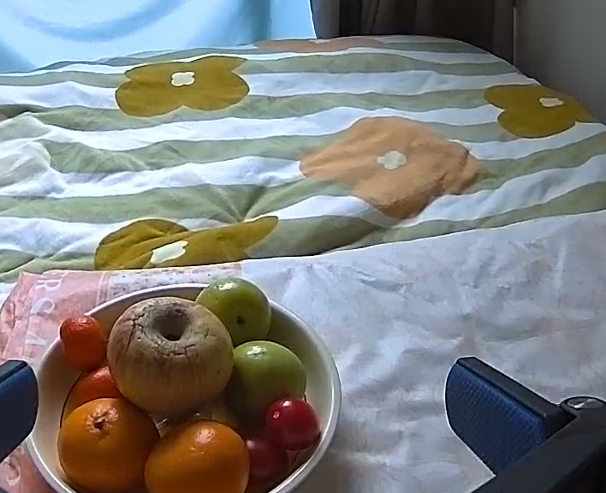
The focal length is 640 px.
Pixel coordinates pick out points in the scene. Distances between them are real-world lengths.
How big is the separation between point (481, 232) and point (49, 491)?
43.4 centimetres

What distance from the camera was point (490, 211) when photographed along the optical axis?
0.927 meters

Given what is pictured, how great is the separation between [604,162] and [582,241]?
483mm

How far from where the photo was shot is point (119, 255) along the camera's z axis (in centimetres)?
83.9

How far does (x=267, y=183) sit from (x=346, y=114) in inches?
10.28

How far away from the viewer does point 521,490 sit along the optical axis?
77mm

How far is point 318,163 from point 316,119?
14.7 cm

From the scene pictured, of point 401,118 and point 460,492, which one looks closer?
point 460,492

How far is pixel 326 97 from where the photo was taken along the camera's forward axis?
3.905 feet

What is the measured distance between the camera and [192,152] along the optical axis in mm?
1036

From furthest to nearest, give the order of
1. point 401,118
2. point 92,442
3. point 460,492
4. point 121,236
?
point 401,118
point 121,236
point 460,492
point 92,442

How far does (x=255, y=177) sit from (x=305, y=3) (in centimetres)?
89.6

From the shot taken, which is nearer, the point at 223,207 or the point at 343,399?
the point at 343,399

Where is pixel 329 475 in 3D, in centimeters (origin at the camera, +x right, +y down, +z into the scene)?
(1.8, 13.9, 37.2)

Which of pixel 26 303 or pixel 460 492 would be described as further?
pixel 26 303

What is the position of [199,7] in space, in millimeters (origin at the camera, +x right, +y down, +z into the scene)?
(-268, -634, 1593)

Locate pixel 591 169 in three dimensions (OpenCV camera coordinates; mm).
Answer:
(471, -119, 956)

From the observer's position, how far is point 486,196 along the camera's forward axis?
37.72 inches

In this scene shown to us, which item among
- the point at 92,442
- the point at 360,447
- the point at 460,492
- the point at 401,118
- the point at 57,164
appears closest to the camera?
the point at 92,442

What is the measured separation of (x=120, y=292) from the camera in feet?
1.612

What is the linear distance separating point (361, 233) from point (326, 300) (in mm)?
395

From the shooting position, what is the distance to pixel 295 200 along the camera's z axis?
92.9 centimetres

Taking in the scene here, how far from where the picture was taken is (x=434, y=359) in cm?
44.7
